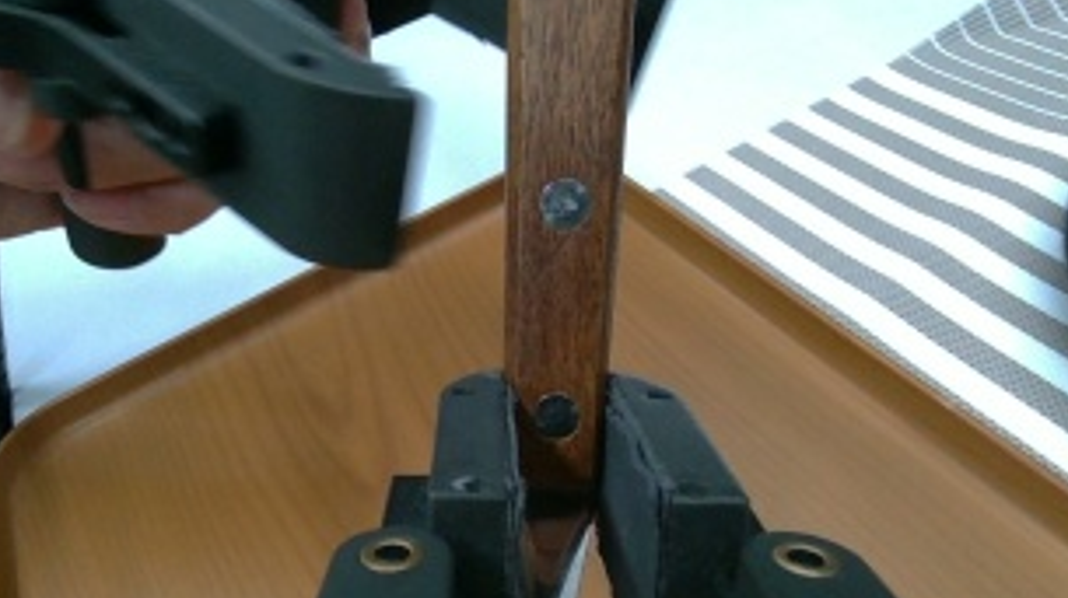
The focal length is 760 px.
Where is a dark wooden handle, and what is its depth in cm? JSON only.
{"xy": [586, 71], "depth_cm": 7.7}
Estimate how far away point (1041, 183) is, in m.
0.273
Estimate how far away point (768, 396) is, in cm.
23.3
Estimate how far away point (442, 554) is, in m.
0.068
